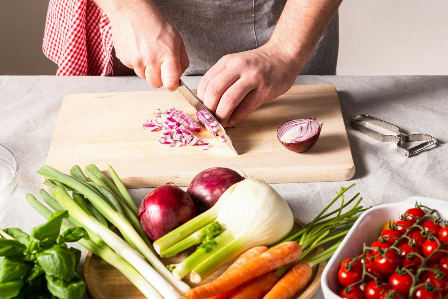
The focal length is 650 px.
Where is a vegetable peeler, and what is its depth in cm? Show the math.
Pixel: (392, 137)
Opposite edges: (352, 120), (434, 144)
Size in the image = √((434 − 352)² + (144 − 120)²) = 85 px
Actual size ≈ 12.7 cm
Distance from the camera = focal length × actual size ÷ size in the image = 650 × 12.7 ÷ 85 = 97.1 cm
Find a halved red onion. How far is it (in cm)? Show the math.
Pixel: (299, 134)
Opposite edges: (278, 139), (321, 127)
Size in the image = √((321 − 278)² + (139 − 127)²) = 45 px
Actual size ≈ 6.2 cm
Distance from the camera = focal length × actual size ÷ size in the image = 650 × 6.2 ÷ 45 = 89.6 cm
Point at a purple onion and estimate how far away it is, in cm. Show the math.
Pixel: (211, 186)
Opposite edges: (193, 200), (233, 170)
Size in the image = √((233 − 193)² + (200 − 170)²) = 50 px
Actual size ≈ 6.2 cm
Distance from the camera = focal length × actual size ÷ size in the image = 650 × 6.2 ÷ 50 = 80.6 cm
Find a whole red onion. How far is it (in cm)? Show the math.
Pixel: (165, 210)
Opposite edges: (142, 227), (186, 193)
Size in the image = √((186 − 142)² + (227 − 193)²) = 56 px
Actual size ≈ 6.5 cm
Distance from the camera = focal length × actual size ÷ size in the image = 650 × 6.5 ÷ 56 = 75.4 cm
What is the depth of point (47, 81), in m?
1.158
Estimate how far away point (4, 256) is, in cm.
65.0
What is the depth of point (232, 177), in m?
0.799
